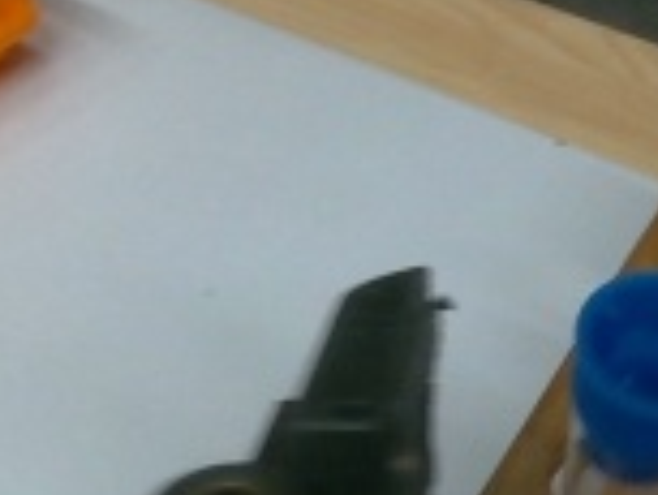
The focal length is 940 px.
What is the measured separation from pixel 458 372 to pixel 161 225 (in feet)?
0.320

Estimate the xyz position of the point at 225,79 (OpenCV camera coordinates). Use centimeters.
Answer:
(-3.2, -5.5, 32.3)

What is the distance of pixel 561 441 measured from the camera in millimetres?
119

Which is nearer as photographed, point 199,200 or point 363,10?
point 199,200

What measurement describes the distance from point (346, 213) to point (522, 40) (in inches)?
5.34

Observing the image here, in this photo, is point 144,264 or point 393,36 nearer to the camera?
point 144,264

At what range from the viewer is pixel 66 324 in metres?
0.253

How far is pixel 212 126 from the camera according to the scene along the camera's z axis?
30.6cm

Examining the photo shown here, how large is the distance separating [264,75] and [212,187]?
0.182 ft

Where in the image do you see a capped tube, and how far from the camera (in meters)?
(655,376), 0.077 meters

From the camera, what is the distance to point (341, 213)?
0.275 meters

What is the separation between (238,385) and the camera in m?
0.235

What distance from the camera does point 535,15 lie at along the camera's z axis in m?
0.377

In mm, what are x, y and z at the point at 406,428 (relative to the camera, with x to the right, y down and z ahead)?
(7, 15, 76)

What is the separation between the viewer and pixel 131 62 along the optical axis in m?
0.332

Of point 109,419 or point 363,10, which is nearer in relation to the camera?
point 109,419

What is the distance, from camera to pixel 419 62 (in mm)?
358

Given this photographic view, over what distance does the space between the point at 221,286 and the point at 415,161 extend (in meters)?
0.073
